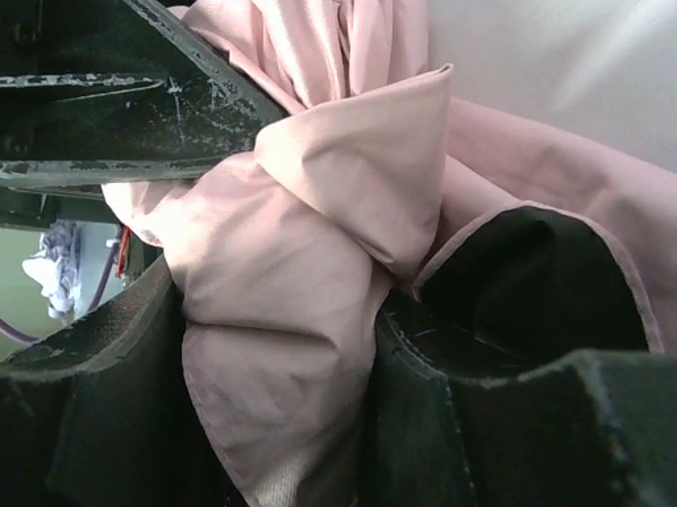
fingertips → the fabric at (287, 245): 54mm
